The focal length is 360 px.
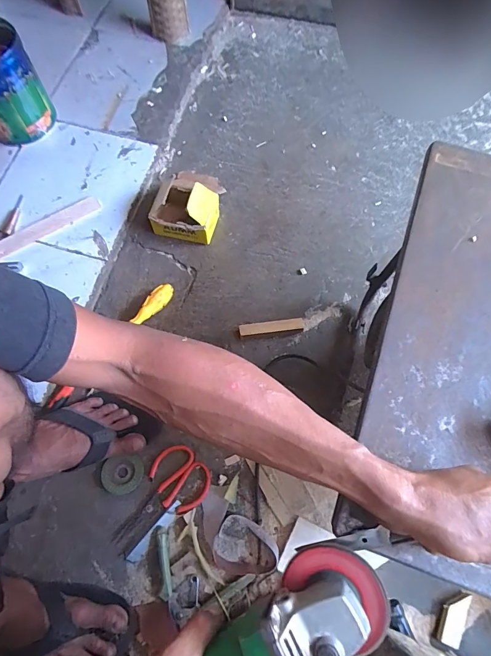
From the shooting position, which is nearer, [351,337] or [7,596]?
[7,596]

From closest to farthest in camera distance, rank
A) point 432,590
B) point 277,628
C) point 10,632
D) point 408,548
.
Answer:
point 277,628 < point 408,548 < point 10,632 < point 432,590

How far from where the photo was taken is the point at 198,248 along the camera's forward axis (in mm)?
721

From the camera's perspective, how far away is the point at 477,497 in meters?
0.270

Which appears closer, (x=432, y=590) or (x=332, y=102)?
(x=432, y=590)

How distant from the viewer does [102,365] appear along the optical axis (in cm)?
26.8

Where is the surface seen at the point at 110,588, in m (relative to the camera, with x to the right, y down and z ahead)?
(-0.203, 0.393, 0.497)

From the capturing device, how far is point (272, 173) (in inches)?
31.03

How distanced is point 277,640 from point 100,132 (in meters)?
0.902

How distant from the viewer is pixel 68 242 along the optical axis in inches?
27.64

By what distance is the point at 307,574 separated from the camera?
31.1cm

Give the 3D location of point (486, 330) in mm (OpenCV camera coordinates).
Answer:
(261, 5, 413)

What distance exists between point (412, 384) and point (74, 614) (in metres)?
0.537

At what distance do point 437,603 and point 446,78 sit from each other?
1001 mm

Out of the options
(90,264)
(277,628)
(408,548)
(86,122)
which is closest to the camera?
(277,628)

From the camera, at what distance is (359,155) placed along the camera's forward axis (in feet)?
2.689

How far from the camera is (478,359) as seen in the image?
39.9 centimetres

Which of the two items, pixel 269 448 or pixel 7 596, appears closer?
pixel 269 448

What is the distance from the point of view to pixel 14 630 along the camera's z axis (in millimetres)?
419

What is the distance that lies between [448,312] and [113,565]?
579mm

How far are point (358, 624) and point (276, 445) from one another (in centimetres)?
14.5

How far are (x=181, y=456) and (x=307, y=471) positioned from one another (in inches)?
13.09

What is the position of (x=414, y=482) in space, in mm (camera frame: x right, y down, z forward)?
(131, 120, 279)
